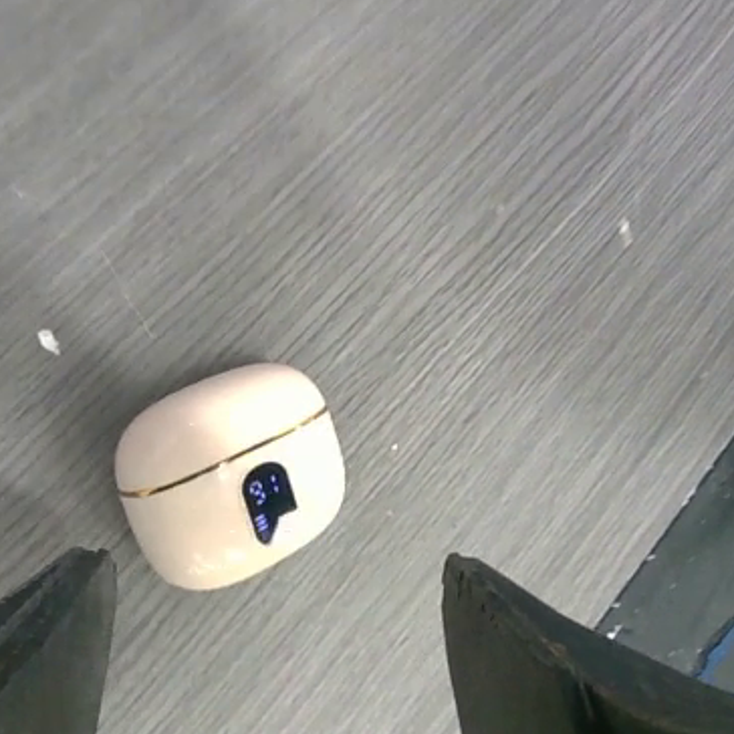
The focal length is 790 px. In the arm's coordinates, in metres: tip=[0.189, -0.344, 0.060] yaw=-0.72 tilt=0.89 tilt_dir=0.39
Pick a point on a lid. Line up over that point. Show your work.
Lid: at (242, 408)
Where the gripper would land: (221, 544)
Offset right in the image: about 0.005 m
Offset up in the image: about 0.029 m
Image right, in the arm's axes = (cos(yaw), sin(yaw)) = (cos(-0.72), sin(-0.72)) = (0.752, -0.659)
Image up, in the arm's axes = (-sin(yaw), cos(yaw)) = (0.659, 0.752)
Move = offset right * image right + offset up * image up = 0.005 * (0.752, -0.659) + 0.029 * (0.659, 0.752) = (0.023, 0.019) m
New position = tip + move = (0.189, -0.344) + (0.023, 0.019) = (0.212, -0.325) m
Distance to move = sqrt(0.023^2 + 0.019^2) = 0.030 m
Lined up before moving (within 0.02 m)? 0.030 >= 0.02, so no
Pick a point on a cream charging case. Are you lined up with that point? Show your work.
Cream charging case: at (228, 468)
Where the gripper would land: (221, 544)
Offset right in the image: about 0.000 m
Offset up in the image: about 0.016 m
Image right, in the arm's axes = (cos(yaw), sin(yaw)) = (cos(-0.72), sin(-0.72)) = (0.752, -0.659)
Image up, in the arm's axes = (-sin(yaw), cos(yaw)) = (0.659, 0.752)
Move = offset right * image right + offset up * image up = 0.000 * (0.752, -0.659) + 0.016 * (0.659, 0.752) = (0.011, 0.012) m
New position = tip + move = (0.189, -0.344) + (0.011, 0.012) = (0.200, -0.332) m
Distance to move = sqrt(0.011^2 + 0.012^2) = 0.016 m
Lined up (within 0.02 m)? 0.016 < 0.02, so yes
